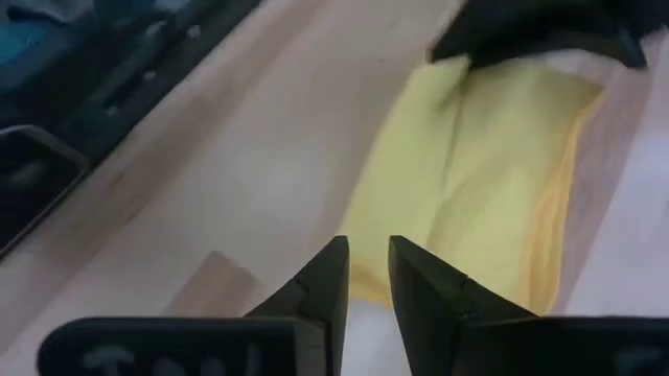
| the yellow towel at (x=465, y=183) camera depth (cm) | 18.0 |
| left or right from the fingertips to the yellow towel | right |
